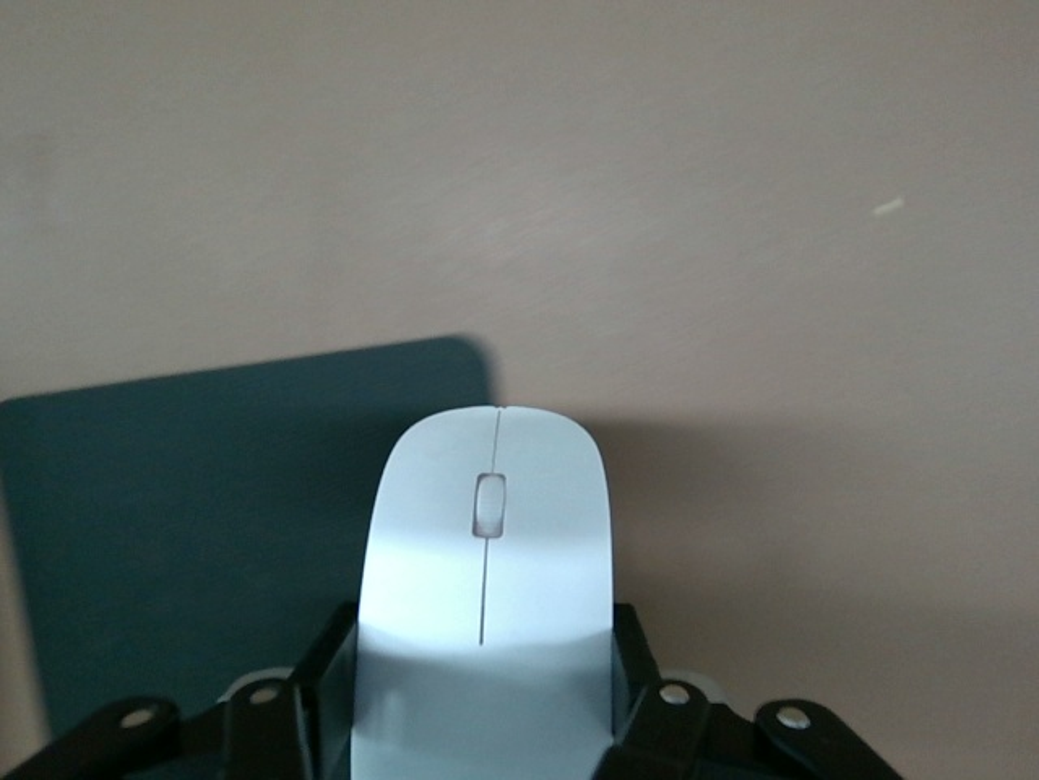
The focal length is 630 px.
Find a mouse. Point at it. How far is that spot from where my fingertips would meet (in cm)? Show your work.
Where the fingertips would meet: at (485, 635), depth ≈ 16.4 cm
Mouse: at (484, 610), depth ≈ 13.9 cm
Forward = object depth − fingertip depth = 13.9 − 16.4 = -2.5 cm
Right of the fingertips ≈ 0.1 cm
Down from the fingertips ≈ -1.5 cm
Straight-line distance = √(forward² + right² + down²) = √((-2.5)² + 0.1² + (-1.5)²) = 2.9 cm
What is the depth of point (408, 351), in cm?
19.1
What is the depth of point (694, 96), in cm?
18.4
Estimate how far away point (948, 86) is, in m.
0.182
